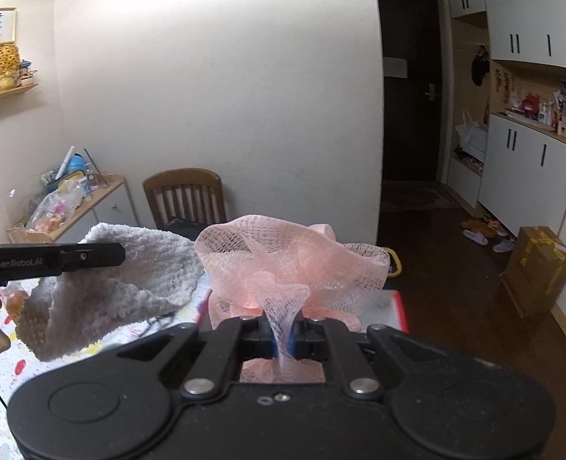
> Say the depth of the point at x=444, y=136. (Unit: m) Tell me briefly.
Depth: 2.44 metres.
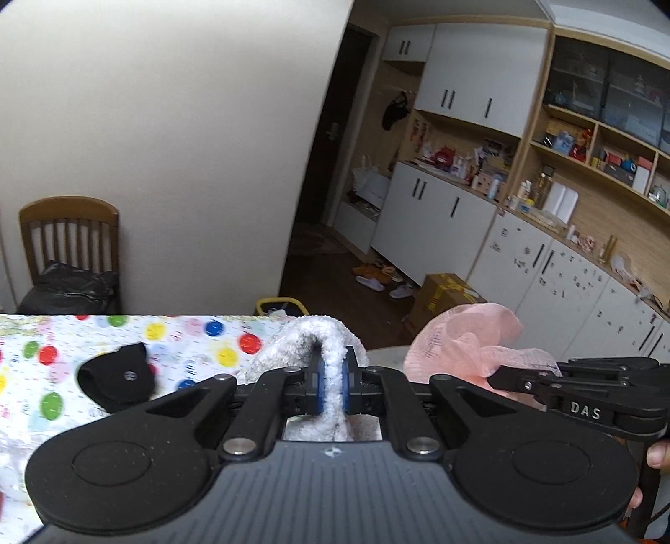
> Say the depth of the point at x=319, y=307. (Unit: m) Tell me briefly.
Depth: 2.04 metres.
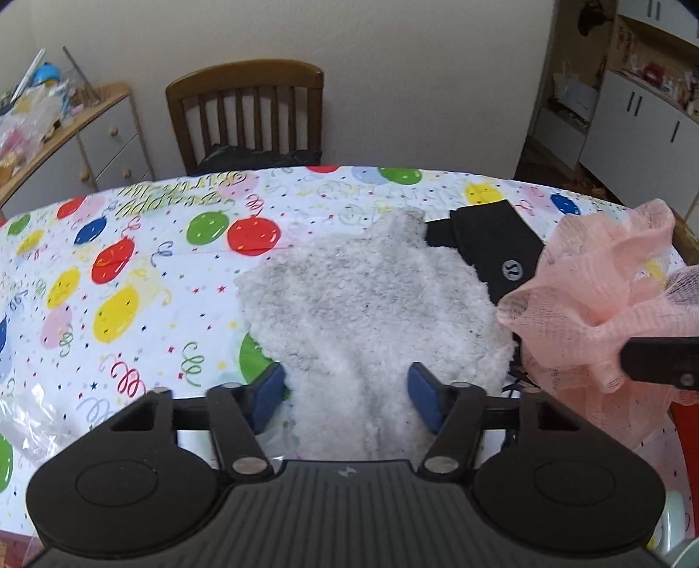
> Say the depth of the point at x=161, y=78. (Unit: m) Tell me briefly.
Depth: 0.67 metres.
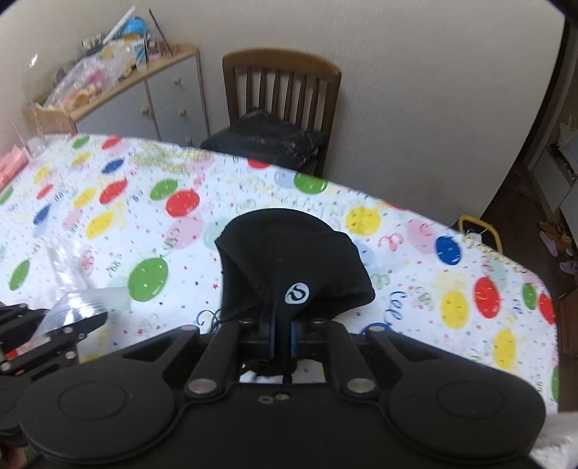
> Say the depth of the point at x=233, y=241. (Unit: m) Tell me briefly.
Depth: 0.16 metres.
